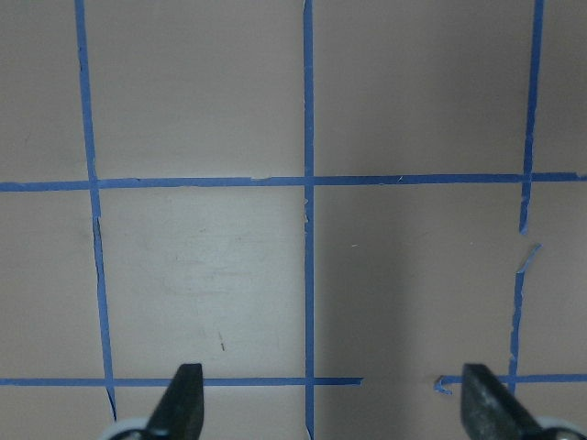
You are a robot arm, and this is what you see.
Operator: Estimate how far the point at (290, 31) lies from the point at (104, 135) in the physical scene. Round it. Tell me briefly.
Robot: Close to 9 inches.
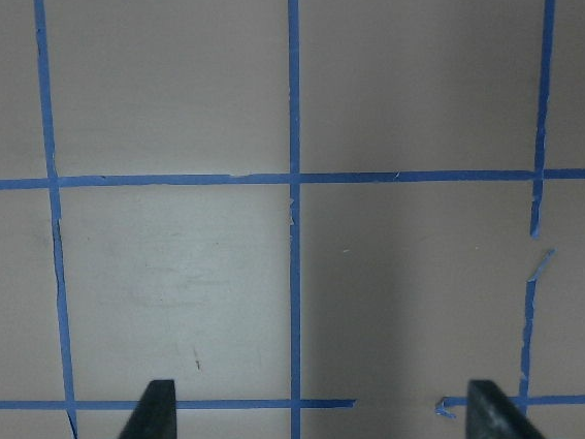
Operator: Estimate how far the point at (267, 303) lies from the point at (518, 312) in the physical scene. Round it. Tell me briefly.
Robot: Close to 10 inches.
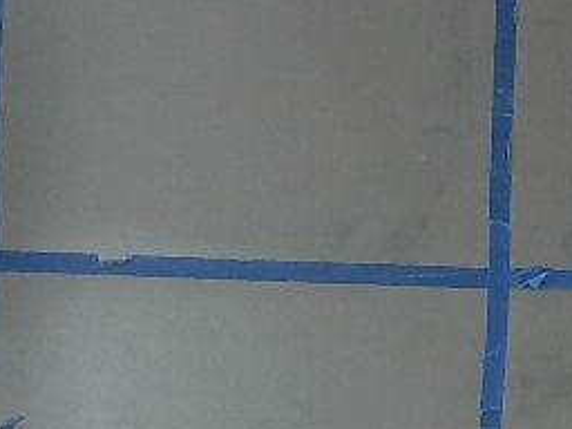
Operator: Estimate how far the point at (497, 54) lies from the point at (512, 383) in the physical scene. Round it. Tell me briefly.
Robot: Close to 6 inches.
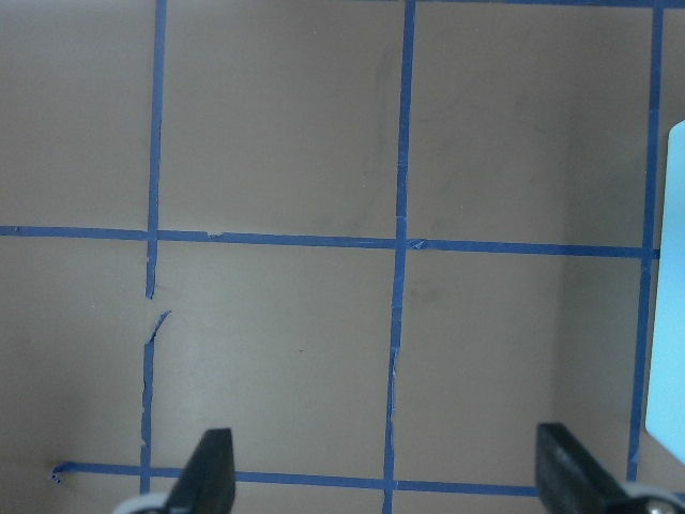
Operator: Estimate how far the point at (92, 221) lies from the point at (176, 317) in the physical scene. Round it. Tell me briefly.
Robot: Close to 5 inches.
